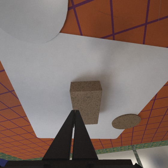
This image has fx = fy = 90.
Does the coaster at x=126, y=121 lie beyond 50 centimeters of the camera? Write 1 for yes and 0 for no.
0
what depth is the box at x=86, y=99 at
It's about 16.8 centimeters away.
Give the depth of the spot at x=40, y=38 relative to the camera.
It's about 12.2 centimeters away.
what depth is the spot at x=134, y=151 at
Somewhere near 191.1 centimeters.
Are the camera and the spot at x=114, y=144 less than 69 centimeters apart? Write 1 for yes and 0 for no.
1
